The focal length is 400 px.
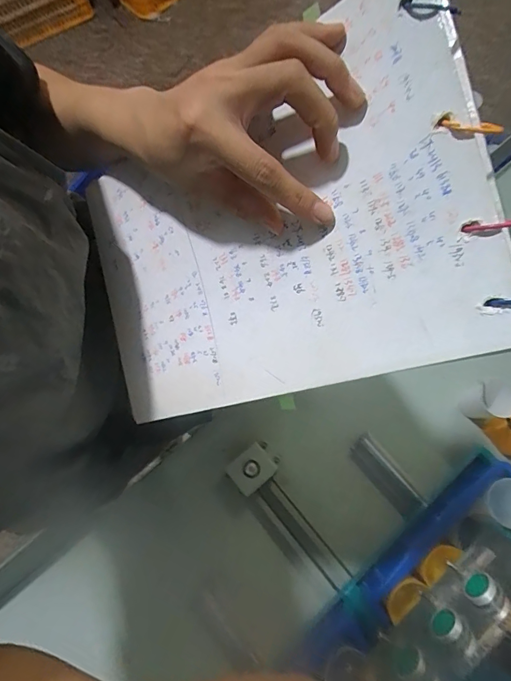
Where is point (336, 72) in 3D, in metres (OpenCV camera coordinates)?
(0.041, -0.135, 0.197)

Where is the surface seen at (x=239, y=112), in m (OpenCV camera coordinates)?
(-0.008, -0.118, 0.207)

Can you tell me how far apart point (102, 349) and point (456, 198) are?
28.3cm

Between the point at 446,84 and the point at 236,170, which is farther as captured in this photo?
the point at 236,170

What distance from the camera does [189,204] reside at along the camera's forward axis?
0.956 ft

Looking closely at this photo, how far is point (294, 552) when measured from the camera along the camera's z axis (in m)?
0.68

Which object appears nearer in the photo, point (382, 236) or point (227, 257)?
point (382, 236)

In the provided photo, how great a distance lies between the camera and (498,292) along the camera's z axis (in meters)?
0.18

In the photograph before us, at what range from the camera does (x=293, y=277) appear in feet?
0.82

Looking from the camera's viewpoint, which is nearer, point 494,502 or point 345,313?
point 345,313

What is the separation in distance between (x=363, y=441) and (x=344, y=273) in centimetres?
53.4

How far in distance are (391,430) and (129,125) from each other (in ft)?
2.02

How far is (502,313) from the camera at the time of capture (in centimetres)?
18.1

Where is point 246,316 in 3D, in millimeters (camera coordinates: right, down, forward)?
(-6, -17, 275)

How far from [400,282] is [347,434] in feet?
1.78

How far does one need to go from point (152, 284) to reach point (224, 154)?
139 millimetres

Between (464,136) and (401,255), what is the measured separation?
0.200 feet

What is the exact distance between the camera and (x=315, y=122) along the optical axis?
0.20m

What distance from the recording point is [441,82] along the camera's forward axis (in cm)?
18.1

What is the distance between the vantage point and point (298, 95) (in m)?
0.19

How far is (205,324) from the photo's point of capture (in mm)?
295

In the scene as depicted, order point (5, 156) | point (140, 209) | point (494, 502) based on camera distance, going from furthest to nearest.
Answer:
point (494, 502), point (140, 209), point (5, 156)

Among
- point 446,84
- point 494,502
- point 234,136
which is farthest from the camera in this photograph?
point 494,502
